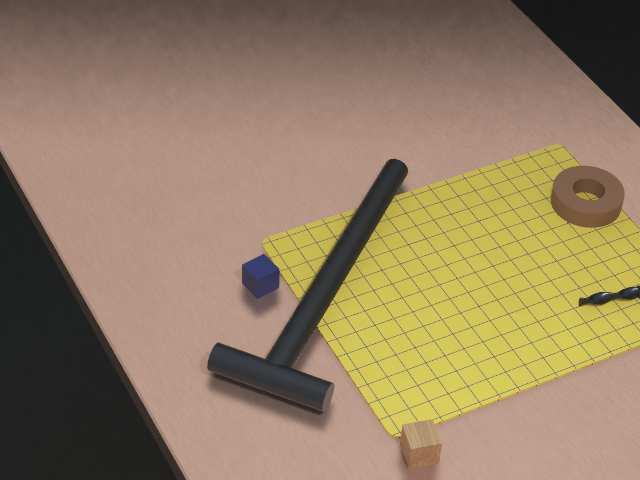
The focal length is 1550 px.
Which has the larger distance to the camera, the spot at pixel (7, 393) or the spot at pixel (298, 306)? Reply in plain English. Between the spot at pixel (298, 306) and the spot at pixel (7, 393), the one that lies farther from the camera is the spot at pixel (7, 393).
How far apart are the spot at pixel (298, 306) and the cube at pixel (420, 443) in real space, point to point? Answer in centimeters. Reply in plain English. The distance of the spot at pixel (298, 306) from the cube at pixel (420, 443) is about 19 centimeters.
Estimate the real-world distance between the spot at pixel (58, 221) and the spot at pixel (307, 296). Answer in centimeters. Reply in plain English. Going straight from the spot at pixel (58, 221) to the spot at pixel (307, 296) covers 27 centimeters.
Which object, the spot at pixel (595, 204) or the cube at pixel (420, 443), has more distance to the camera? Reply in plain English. Comparing how far the spot at pixel (595, 204) and the cube at pixel (420, 443) are from the camera, the farther is the spot at pixel (595, 204).
